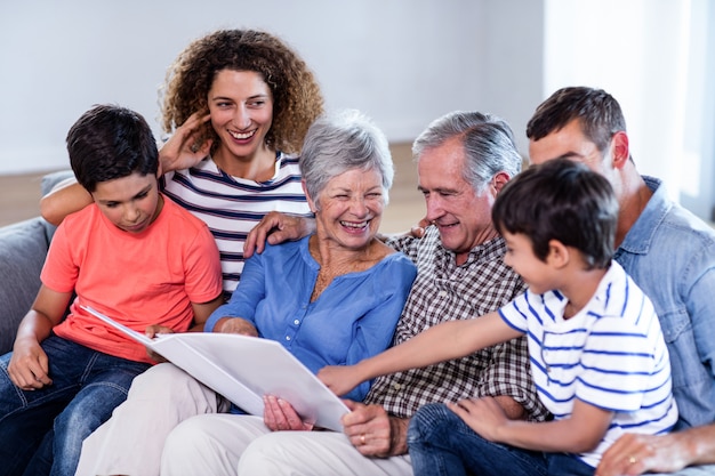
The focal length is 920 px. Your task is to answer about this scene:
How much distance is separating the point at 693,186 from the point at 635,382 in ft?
10.9

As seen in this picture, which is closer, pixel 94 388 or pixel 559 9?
pixel 94 388

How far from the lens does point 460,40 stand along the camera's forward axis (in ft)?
22.0

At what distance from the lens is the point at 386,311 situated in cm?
209

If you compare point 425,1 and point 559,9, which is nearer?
point 559,9

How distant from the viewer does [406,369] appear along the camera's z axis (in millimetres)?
1838

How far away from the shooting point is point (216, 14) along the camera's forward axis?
6.22 metres

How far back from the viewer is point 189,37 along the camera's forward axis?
6.20 m

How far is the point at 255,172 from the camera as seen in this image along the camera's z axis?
2.59 m

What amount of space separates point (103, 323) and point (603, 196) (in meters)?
1.37

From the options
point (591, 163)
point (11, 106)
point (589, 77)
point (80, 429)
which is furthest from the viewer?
point (11, 106)

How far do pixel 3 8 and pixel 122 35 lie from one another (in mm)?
756

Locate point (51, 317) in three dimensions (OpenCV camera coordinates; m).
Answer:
(-0.79, 0.21, 2.38)

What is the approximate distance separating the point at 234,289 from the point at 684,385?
1.22 meters

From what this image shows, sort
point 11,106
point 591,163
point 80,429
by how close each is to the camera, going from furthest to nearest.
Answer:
1. point 11,106
2. point 80,429
3. point 591,163

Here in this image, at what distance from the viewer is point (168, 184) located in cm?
254

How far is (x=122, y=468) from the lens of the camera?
1905 millimetres

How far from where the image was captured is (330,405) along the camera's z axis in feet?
5.96

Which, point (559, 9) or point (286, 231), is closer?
point (286, 231)

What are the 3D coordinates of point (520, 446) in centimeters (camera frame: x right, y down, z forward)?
(30, 38, 168)

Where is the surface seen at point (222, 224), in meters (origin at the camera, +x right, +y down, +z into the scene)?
(-0.37, -0.04, 2.51)

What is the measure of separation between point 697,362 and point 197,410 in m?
1.06

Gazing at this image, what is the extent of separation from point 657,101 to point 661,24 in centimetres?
35
